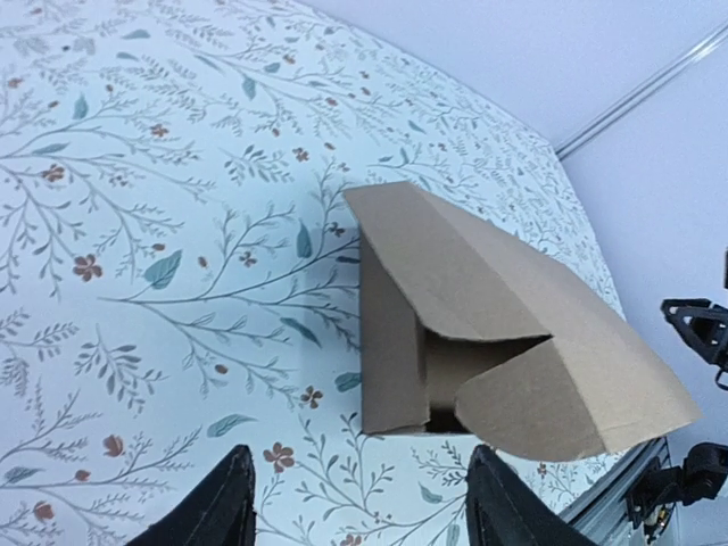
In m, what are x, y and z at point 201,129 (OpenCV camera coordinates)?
(-0.130, -0.113, 0.286)

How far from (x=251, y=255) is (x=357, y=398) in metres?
0.12

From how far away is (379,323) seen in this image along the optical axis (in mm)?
268

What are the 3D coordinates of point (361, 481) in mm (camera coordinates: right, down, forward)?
(0, 144, 234)

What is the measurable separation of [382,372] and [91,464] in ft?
0.61

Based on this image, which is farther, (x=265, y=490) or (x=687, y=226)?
(x=687, y=226)

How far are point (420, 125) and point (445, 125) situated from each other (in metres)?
0.07

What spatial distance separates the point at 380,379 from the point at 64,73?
34.8 cm

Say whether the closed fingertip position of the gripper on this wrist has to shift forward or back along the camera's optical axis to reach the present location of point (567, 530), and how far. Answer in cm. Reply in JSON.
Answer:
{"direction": "back", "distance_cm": 3.9}

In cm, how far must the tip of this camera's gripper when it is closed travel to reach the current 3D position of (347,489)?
16.3

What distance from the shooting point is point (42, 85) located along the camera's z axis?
0.21 m

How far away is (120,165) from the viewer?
9.12 inches

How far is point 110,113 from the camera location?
24.2 cm

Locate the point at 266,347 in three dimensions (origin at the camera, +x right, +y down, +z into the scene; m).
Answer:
(-0.060, 0.052, 0.242)

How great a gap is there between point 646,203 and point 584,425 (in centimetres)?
83.0

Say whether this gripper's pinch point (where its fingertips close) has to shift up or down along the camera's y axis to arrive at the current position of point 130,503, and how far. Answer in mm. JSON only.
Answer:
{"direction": "down", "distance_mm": 71}

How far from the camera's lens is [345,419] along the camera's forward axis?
0.25m

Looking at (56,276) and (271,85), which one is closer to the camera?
(56,276)

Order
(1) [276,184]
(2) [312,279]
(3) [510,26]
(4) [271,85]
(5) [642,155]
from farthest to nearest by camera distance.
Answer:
(5) [642,155]
(3) [510,26]
(4) [271,85]
(1) [276,184]
(2) [312,279]

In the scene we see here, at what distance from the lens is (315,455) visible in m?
0.23

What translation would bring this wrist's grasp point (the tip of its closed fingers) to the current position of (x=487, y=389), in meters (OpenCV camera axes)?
(0.056, 0.002, 0.068)

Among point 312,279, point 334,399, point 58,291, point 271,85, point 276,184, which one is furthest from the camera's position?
point 271,85

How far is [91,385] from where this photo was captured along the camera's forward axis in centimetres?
17.0

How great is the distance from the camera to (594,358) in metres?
0.16

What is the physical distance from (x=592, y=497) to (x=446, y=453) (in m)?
0.28

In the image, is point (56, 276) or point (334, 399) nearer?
point (56, 276)

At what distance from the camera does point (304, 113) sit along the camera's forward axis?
36.7 cm
